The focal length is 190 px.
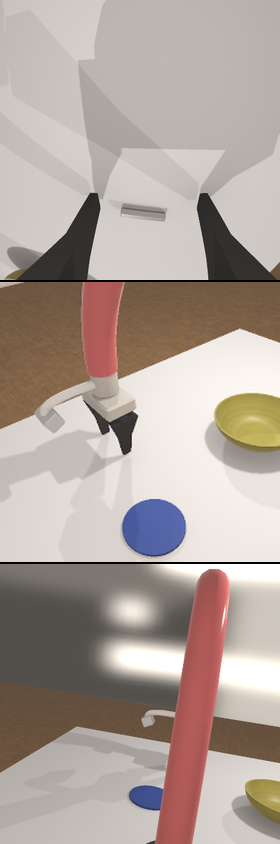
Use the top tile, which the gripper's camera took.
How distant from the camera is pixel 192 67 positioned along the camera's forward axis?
8.7 cm

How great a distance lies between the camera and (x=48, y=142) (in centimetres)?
11.2

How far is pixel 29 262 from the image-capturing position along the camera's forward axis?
0.207 meters

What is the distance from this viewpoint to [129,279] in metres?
0.194

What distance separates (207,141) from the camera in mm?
105

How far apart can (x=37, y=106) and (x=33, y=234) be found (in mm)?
144

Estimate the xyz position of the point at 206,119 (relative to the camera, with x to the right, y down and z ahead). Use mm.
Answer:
(36, -11, 99)

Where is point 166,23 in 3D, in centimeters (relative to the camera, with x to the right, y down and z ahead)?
(1.2, -5.5, 7.9)

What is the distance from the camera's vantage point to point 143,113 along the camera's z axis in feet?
0.328

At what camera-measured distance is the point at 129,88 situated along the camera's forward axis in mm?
94

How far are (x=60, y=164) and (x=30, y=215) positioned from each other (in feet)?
0.263

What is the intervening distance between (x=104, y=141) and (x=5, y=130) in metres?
0.073

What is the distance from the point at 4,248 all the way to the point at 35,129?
0.759ft

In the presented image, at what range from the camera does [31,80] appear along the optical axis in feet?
0.309

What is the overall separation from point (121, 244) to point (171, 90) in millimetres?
138

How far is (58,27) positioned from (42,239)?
7.60 inches

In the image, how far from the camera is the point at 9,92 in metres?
0.098

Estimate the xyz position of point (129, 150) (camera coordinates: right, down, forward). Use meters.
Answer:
(-0.006, 0.006, 0.110)
